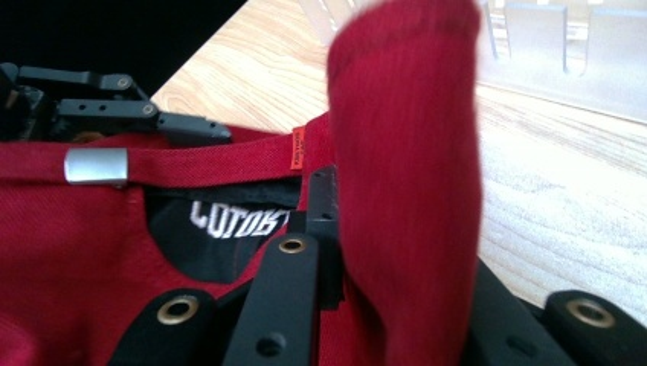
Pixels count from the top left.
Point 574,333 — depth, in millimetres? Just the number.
55
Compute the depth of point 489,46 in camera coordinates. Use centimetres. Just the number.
20.0
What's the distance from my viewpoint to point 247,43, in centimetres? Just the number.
42.2
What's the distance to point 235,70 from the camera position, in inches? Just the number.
15.9
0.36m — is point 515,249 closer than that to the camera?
yes
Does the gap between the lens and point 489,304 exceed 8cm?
no
